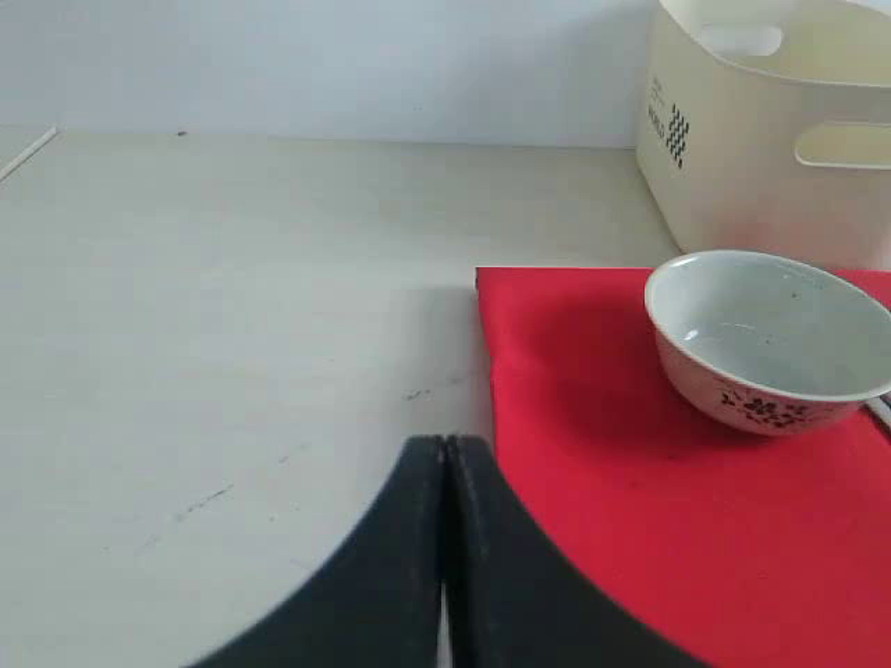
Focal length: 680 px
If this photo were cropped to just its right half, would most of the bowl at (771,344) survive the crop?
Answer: yes
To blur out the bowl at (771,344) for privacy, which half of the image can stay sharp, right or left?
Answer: left
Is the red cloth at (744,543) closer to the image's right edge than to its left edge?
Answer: yes
